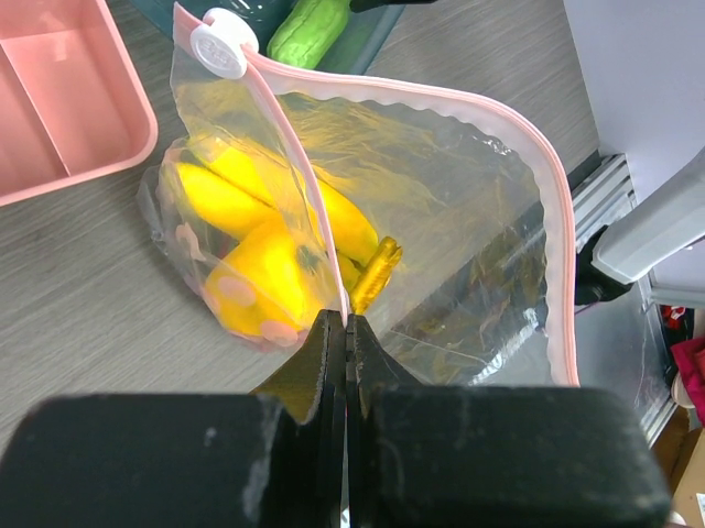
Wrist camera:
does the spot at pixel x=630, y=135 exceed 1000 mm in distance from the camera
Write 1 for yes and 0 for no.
0
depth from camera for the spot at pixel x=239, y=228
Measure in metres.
0.285 m.
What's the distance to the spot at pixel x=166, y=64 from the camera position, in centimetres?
37.3 cm.
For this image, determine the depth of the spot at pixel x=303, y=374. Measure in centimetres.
9.2 cm.
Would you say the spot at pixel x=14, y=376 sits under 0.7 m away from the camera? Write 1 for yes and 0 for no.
1
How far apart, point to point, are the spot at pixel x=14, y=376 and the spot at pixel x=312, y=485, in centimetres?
38.1 cm.
